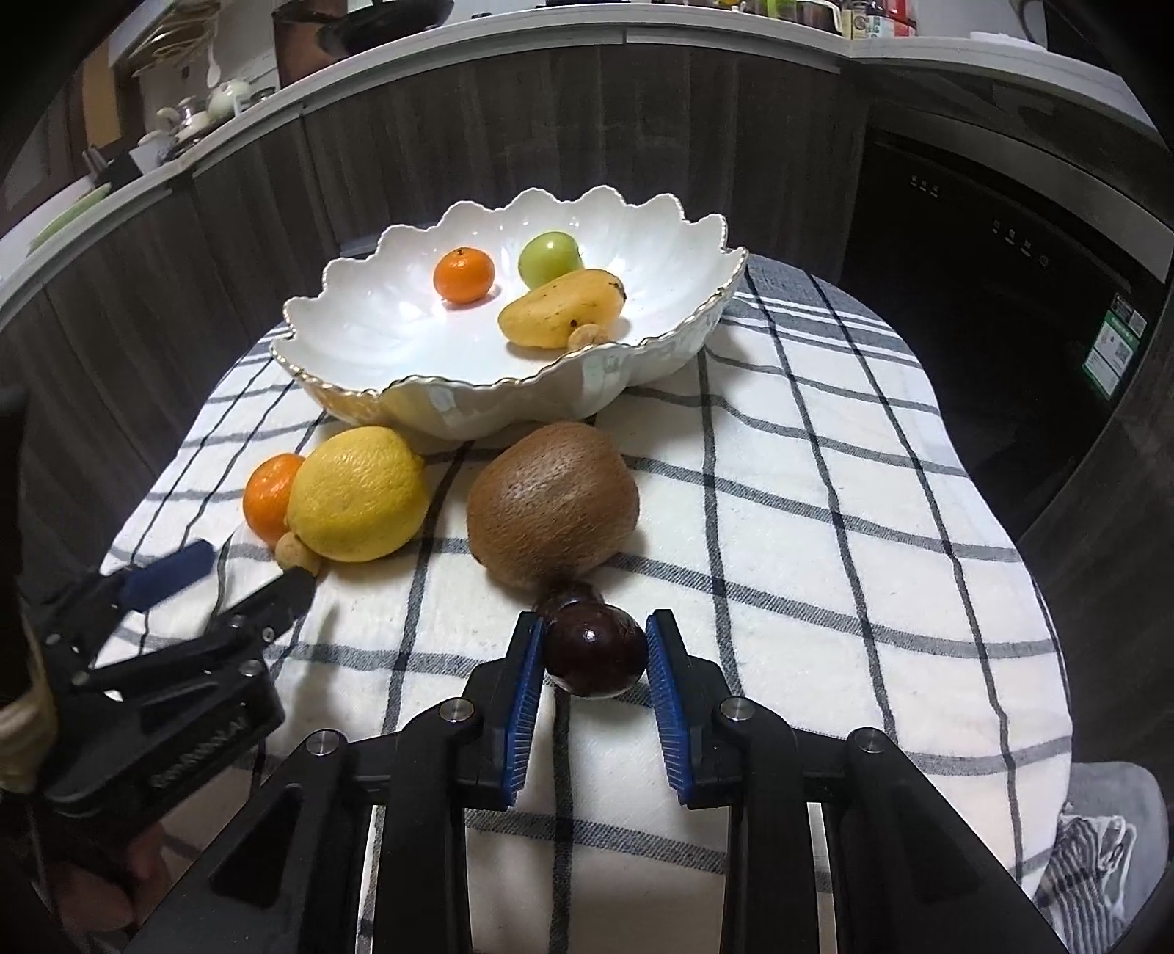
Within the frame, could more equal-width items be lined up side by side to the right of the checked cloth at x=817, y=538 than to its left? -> No.
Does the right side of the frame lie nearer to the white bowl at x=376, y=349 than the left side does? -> No.
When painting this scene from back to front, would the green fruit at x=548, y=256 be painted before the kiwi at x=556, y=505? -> Yes.
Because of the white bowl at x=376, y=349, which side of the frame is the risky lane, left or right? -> Left.
